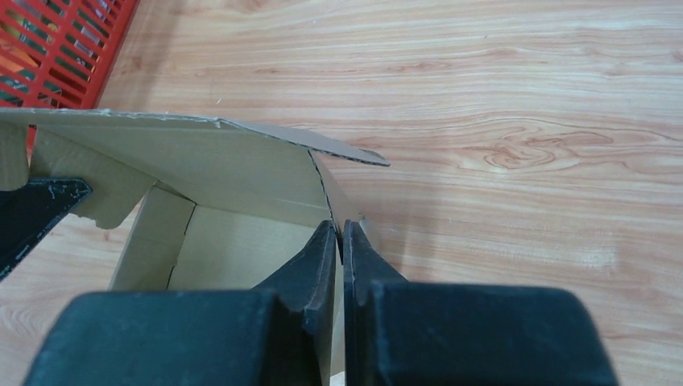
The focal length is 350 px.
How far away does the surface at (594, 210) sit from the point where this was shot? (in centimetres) 22.4 centimetres.
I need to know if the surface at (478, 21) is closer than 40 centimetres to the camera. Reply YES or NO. YES.
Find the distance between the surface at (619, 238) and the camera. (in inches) 8.5 inches.
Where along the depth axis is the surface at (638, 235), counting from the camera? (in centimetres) 21.3 centimetres.
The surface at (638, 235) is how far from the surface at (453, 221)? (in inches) 4.3 inches.
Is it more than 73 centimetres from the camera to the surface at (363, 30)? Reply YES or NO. NO.
